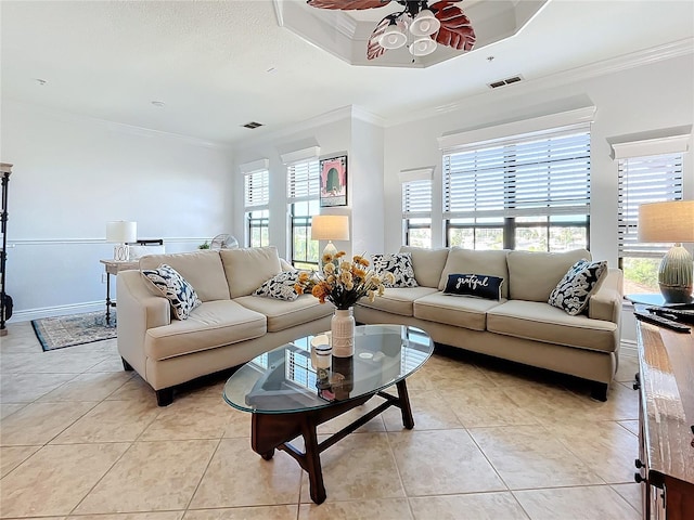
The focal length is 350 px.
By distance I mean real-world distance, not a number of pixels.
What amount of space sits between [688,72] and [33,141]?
7.16 m

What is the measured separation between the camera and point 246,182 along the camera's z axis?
21.1ft

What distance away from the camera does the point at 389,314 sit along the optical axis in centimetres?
356

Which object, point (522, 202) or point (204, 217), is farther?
point (204, 217)

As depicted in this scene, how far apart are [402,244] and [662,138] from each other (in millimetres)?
2846

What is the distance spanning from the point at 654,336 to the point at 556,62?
2990 mm

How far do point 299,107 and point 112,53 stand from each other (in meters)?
2.09

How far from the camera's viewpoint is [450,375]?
2820 mm

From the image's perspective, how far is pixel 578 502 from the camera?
1.47 m

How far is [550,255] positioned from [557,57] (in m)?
1.82

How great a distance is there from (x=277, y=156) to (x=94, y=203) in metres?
2.76

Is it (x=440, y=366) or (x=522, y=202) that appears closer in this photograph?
(x=440, y=366)

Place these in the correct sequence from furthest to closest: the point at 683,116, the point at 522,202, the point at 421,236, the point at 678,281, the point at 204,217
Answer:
the point at 204,217, the point at 421,236, the point at 522,202, the point at 683,116, the point at 678,281

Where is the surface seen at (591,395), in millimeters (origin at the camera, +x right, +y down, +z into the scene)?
(1691, 941, 2398)

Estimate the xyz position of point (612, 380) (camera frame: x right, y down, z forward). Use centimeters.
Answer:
(185, 84, 242)

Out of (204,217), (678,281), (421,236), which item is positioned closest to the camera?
(678,281)

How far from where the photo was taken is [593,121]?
3.38 metres

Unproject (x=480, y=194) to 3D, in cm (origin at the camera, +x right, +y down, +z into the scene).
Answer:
(161, -79, 417)

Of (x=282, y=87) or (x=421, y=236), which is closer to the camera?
(x=282, y=87)

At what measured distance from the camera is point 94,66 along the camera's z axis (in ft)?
11.2

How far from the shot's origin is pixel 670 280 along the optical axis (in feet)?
7.80

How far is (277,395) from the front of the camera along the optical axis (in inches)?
59.9

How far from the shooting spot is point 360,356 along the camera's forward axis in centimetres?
198
